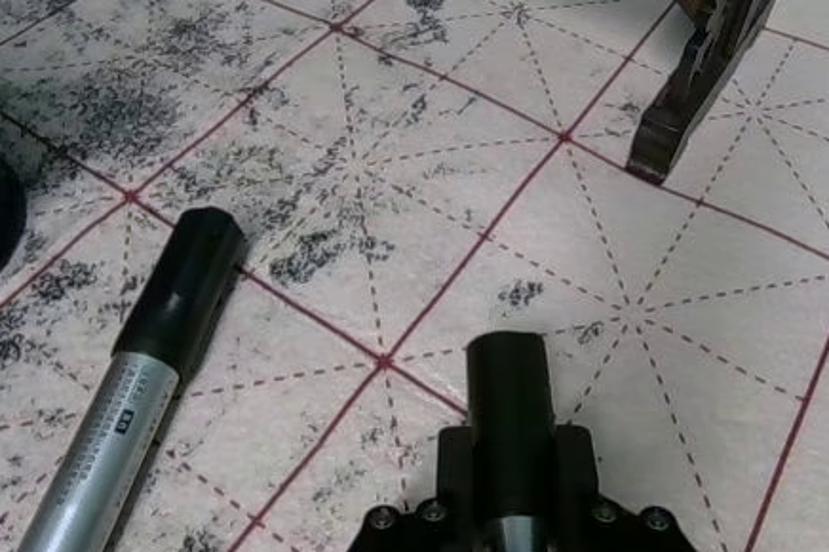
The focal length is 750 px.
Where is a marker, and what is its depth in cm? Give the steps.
Pixel: (168, 328)
Edge pixels: (77, 433), (140, 464)
Span in the image = √((140 − 77)² + (464 − 433)²) = 70 px
True span ≈ 1.6 cm
Depth = focal length × true span / span in the image = 750 × 1.6 / 70 = 17.1 cm
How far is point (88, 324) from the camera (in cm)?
20.8
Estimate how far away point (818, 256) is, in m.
0.23
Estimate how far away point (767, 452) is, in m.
0.19
